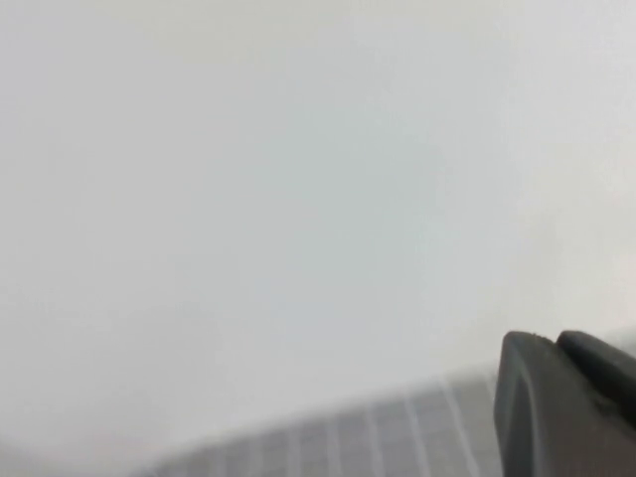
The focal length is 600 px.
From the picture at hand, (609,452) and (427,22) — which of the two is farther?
(427,22)

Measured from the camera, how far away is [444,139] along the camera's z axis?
52.6 cm

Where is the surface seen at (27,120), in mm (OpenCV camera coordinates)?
(-243, -104, 508)

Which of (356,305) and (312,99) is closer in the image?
(312,99)

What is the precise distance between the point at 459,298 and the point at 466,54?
0.255 m

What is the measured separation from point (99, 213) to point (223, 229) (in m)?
0.113

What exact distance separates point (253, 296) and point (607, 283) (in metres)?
0.361

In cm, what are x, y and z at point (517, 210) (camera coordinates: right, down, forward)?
(18.5, -3.2, 56.8)

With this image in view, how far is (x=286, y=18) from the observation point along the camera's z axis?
1.518ft

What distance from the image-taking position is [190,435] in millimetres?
737

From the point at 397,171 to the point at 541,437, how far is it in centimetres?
47.2

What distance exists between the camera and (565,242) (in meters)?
0.591

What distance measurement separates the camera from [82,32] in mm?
467

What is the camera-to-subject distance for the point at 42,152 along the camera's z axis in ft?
1.724

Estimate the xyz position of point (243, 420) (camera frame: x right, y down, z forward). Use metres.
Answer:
(-0.090, 0.211, 0.726)

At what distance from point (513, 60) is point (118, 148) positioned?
0.336 m

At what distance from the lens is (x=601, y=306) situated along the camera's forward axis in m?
0.638

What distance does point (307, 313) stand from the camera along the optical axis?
63.4 centimetres

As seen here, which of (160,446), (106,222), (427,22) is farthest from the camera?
(160,446)

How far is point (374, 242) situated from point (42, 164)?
0.308 m

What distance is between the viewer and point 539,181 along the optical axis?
1.809 feet

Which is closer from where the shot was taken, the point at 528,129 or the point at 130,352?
the point at 528,129

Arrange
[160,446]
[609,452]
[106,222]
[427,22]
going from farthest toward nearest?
1. [160,446]
2. [106,222]
3. [427,22]
4. [609,452]
